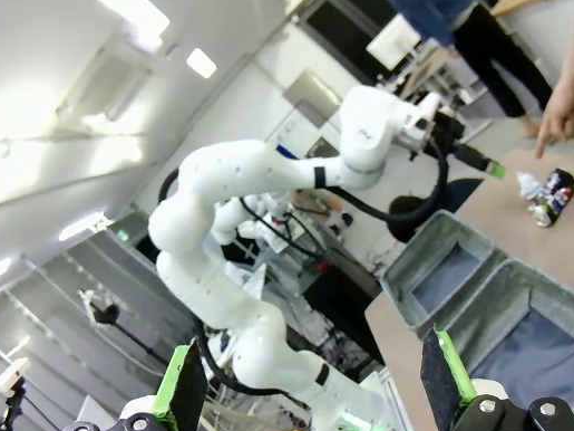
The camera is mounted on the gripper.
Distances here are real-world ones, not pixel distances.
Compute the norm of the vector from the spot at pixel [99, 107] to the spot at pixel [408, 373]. 122.4 inches.
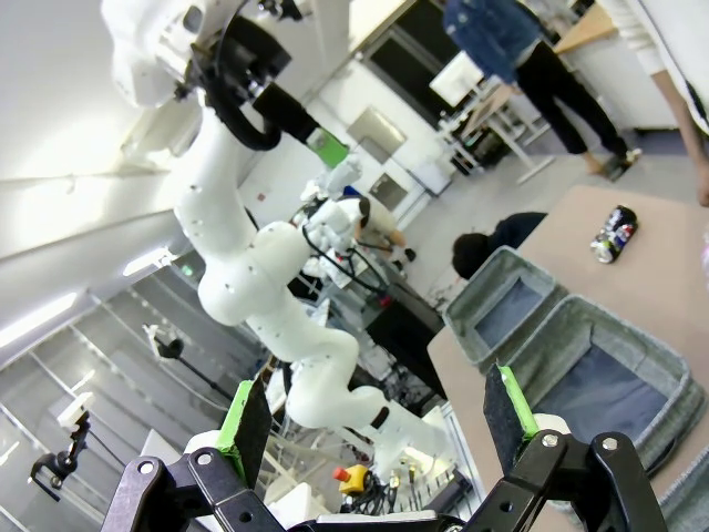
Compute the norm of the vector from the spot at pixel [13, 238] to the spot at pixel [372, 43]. 198.1 inches.
